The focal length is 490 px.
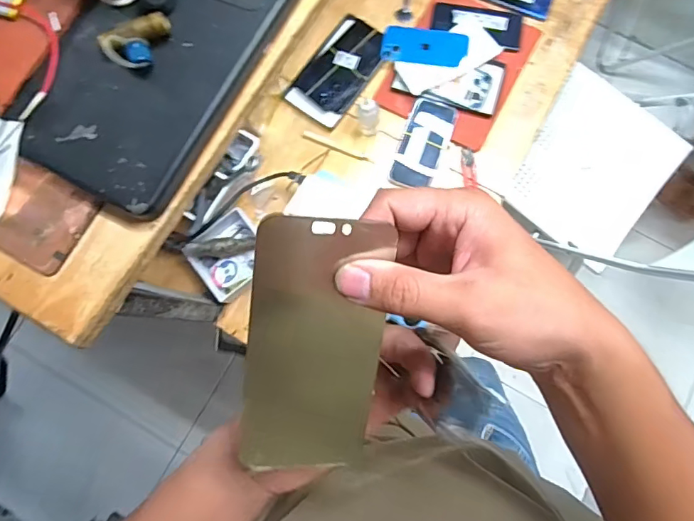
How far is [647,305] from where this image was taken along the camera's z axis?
1432mm

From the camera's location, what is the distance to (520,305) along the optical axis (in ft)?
0.71

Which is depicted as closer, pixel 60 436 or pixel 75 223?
pixel 75 223

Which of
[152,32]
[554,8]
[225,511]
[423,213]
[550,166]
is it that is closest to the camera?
[423,213]

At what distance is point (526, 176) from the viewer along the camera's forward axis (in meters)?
1.03

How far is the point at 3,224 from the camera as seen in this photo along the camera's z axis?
38.9 cm

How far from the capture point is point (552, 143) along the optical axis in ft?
3.33

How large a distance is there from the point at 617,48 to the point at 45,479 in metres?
2.09

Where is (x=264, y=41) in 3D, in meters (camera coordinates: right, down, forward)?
(-0.063, -0.174, 0.381)

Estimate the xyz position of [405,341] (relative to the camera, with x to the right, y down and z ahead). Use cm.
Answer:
(3.7, 4.7, 29.3)

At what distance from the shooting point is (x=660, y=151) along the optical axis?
970 millimetres

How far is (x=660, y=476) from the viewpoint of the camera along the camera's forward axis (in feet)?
0.83

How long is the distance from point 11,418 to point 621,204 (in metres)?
1.67

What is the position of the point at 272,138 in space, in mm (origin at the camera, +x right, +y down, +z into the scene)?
(-118, -204, 803)

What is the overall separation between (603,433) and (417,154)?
570 mm

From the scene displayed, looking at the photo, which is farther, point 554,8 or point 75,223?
point 554,8

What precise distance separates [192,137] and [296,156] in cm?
44.2

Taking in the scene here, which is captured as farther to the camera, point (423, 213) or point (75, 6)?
point (75, 6)

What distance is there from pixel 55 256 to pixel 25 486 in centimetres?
139.9

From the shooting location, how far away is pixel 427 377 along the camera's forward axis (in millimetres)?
274

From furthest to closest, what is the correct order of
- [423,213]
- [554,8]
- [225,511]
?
[554,8], [225,511], [423,213]

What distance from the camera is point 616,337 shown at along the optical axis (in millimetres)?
230

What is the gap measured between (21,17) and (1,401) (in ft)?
4.62
